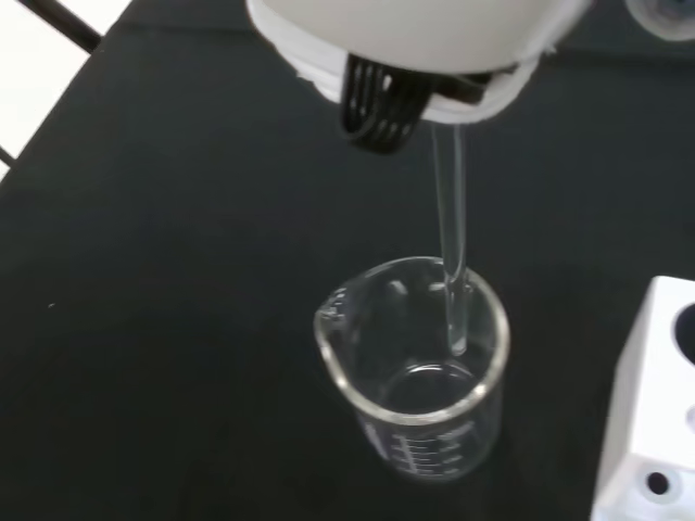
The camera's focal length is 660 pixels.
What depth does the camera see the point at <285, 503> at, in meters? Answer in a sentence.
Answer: The z-distance from the camera to the point at <285, 503> is 0.320m.
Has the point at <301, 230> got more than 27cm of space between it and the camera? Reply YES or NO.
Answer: YES
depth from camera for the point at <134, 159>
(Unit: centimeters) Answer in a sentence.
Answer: Looking through the camera, the point at <134, 159> is about 46.4cm away.
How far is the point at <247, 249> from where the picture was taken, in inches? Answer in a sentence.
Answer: From the viewpoint of this photo, the point at <247, 249> is 15.9in away.
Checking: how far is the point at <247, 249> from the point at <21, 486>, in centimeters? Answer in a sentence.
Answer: Taking depth into account, the point at <247, 249> and the point at <21, 486> are 17.5cm apart.
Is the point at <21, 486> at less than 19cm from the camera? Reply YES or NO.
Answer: NO
